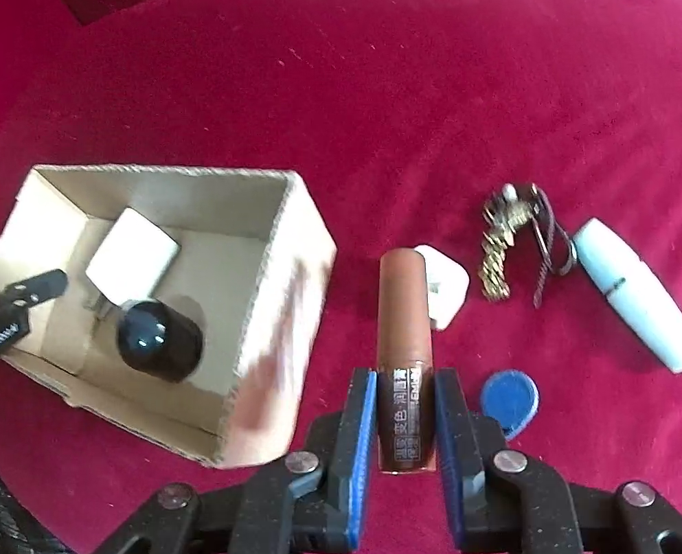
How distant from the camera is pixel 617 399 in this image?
16.9 cm

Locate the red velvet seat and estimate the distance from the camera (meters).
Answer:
[551, 84], 0.233 meters

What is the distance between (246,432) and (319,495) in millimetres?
83

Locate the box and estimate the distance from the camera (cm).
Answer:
[276,318], 16.4 cm

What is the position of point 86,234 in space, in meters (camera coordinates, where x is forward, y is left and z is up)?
(0.274, 0.189, 0.030)

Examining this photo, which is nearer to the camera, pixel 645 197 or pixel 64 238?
pixel 645 197

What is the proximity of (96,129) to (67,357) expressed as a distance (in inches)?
7.97

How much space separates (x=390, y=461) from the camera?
0.11 m

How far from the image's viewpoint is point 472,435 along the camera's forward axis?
0.272 ft

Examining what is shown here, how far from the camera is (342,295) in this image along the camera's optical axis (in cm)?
21.9

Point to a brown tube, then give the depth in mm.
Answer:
(404, 338), 123 mm

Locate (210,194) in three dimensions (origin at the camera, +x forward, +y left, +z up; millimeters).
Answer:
(198, 64, 39)

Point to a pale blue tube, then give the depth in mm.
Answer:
(637,294), 163 mm

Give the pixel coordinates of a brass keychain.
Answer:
(506,242)

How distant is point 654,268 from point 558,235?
6.1 cm

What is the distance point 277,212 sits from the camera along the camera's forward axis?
0.20 metres

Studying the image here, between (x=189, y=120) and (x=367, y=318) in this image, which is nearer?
(x=367, y=318)

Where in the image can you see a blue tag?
(509, 400)

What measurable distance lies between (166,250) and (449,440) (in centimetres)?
20.0

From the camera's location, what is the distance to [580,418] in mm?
171

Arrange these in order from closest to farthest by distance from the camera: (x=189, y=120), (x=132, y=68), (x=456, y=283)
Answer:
(x=456, y=283) → (x=189, y=120) → (x=132, y=68)

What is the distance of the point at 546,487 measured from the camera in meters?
0.06

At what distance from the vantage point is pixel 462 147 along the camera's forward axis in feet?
0.76
